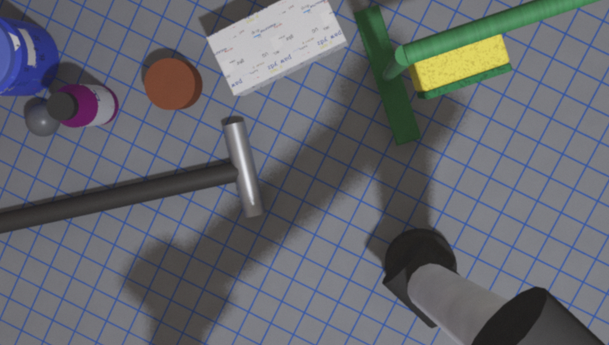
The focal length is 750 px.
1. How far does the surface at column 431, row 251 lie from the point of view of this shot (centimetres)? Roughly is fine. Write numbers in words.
seventy-seven centimetres
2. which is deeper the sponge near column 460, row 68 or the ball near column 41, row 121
the ball
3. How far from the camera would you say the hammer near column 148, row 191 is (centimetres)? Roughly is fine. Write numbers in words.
eighty-eight centimetres
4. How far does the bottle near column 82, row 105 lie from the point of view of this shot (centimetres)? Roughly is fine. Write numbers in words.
eighty-one centimetres
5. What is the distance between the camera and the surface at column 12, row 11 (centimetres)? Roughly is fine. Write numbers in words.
ninety centimetres
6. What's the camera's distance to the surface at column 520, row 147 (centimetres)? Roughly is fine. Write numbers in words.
eighty-six centimetres
